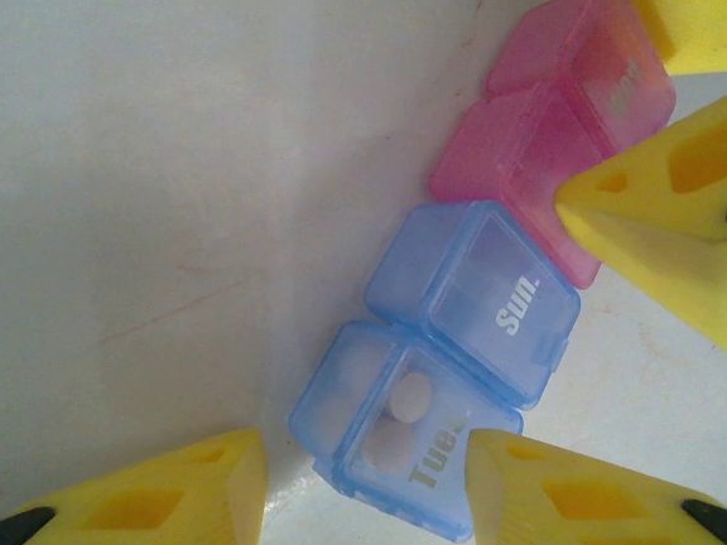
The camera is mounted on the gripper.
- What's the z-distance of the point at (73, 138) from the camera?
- 7.7 centimetres
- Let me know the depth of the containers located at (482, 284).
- 9.1 centimetres
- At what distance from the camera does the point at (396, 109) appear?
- 10.5 centimetres
